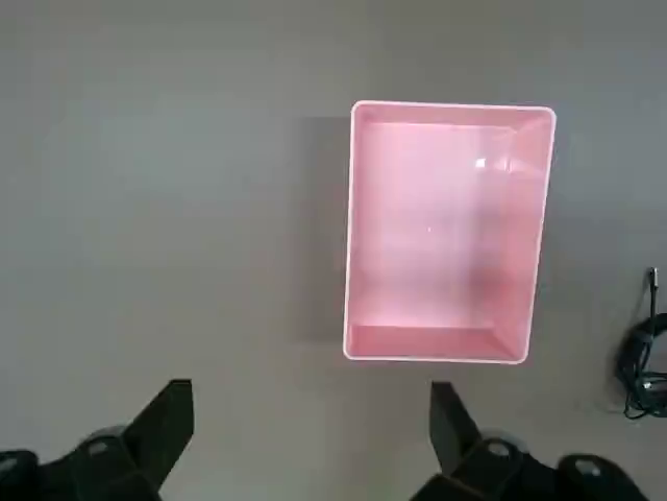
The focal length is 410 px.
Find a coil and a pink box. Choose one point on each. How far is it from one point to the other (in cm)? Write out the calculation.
Coil: at (642, 360), depth ≈ 61.6 cm
Pink box: at (447, 230), depth ≈ 59.2 cm
Gap across the image ≈ 36.7 cm
Depth gap = 61.6 − 59.2 = 2.4 cm
Total distance = √(gap across the image² + depth gap²) = √(36.7² + 2.4²) = 36.8 cm
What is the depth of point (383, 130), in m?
0.567
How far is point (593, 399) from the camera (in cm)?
63.8
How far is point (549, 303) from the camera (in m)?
0.609
